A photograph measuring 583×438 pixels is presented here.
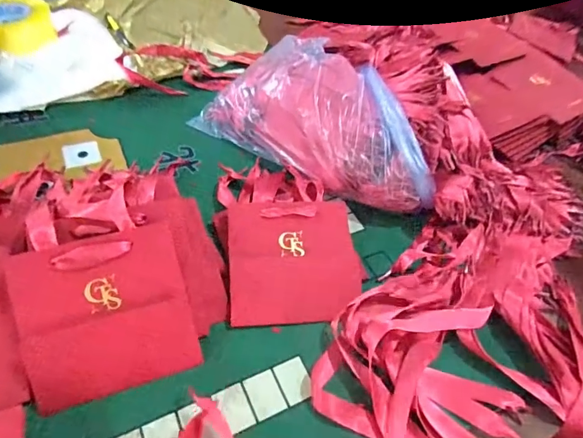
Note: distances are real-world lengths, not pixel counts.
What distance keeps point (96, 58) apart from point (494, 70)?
2.098ft

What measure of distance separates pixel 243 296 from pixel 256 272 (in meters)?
0.030

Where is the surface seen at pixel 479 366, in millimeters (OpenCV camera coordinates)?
(189, 148, 422)

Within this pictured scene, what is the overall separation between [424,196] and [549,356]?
0.688 ft

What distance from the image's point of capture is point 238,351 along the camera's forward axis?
416mm

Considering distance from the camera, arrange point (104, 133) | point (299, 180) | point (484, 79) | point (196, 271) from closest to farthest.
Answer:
1. point (196, 271)
2. point (299, 180)
3. point (104, 133)
4. point (484, 79)

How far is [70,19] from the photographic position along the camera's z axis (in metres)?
0.712

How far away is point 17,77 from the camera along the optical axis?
61.1 centimetres

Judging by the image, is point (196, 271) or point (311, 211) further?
point (311, 211)

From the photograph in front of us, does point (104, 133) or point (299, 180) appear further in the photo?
point (104, 133)

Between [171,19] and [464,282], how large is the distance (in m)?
0.700

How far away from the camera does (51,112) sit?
23.81 inches

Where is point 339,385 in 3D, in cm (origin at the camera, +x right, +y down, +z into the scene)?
(4.6, 15.8, 39.9)

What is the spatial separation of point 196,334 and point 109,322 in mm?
79

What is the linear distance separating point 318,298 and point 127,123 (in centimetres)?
38.4

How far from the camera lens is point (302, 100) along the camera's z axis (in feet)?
1.717

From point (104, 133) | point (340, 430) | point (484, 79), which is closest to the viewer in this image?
point (340, 430)

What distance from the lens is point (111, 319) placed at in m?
0.381

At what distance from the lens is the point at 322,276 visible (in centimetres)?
46.0

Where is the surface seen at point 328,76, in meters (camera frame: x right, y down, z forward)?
(0.048, -0.184, 0.543)

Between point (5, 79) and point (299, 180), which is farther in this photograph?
point (5, 79)

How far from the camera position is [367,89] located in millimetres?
544

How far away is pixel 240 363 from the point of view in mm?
412
